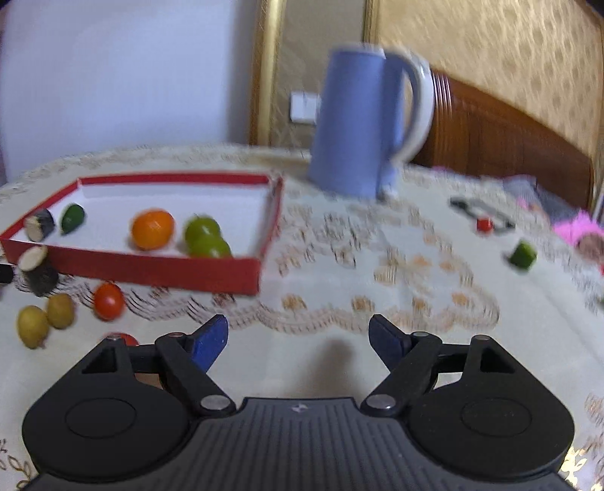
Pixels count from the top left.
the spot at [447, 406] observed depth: 50 mm
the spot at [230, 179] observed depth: 344 mm
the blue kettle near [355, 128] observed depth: 362 mm
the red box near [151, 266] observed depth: 189 mm
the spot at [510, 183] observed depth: 976 mm
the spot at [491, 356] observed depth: 74 mm
